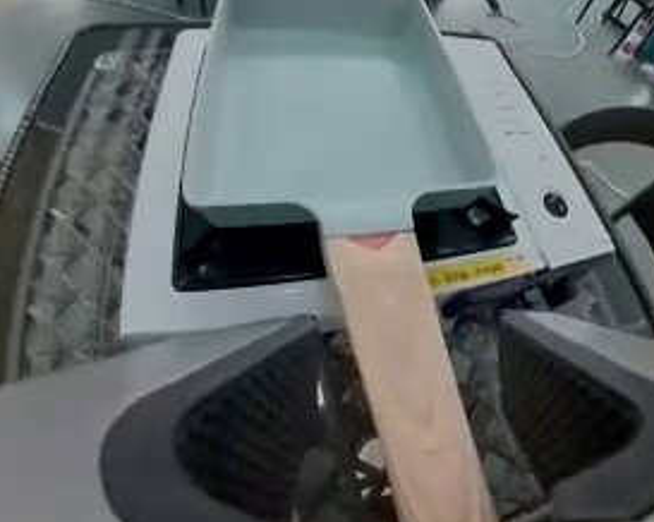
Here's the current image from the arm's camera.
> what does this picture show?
a robot gripper's fingers on either side of the wooden handle of a pale rectangular pan on a white portable stove.
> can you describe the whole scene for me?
a pale rectangular pan with a light wooden handle sits over a white portable stove with a black knob and a yellow label. two grey and black gripper fingers come in from the bottom, one on each side of the handle. the stove rests on a surface with a clear, shiny patterned cover, and there's a grey floor with some cables in the background.
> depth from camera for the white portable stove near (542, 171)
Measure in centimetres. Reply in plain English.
25.5cm or so.
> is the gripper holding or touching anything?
doesn't look like it, the pan's handle is just between the open fingers
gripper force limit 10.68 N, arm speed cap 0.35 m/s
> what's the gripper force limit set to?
10.68 N
